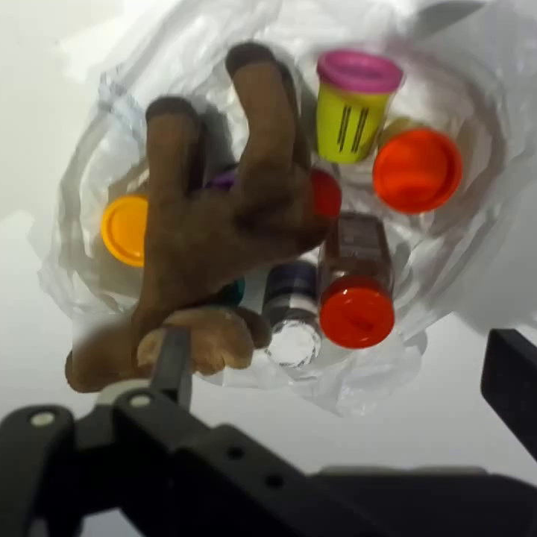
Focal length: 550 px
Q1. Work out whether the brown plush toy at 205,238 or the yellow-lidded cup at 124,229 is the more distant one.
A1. yellow-lidded cup

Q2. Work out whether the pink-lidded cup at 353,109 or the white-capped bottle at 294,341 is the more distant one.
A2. white-capped bottle

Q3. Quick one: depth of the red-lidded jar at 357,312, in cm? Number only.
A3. 32.8

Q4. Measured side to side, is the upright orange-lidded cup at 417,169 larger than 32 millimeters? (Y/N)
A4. Y

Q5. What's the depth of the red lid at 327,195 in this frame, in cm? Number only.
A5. 36.5

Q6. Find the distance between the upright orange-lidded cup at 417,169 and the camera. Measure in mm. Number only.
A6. 332

